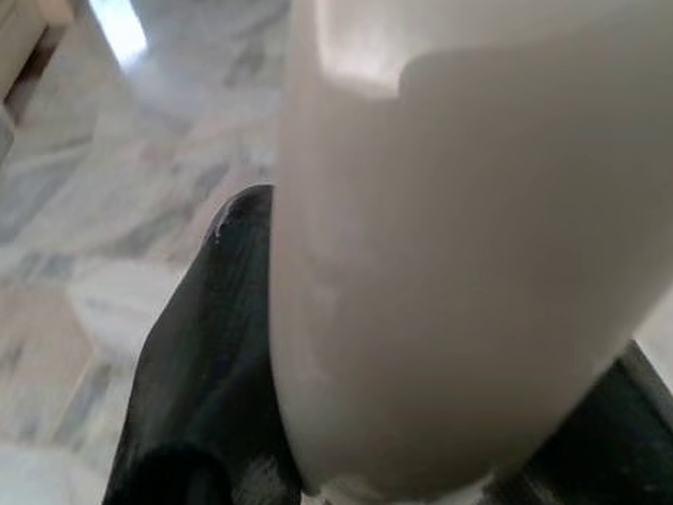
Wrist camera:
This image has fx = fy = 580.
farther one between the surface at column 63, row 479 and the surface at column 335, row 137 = the surface at column 63, row 479
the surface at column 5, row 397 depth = 95 cm
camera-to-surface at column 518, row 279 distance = 6 cm
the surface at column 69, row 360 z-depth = 98 cm
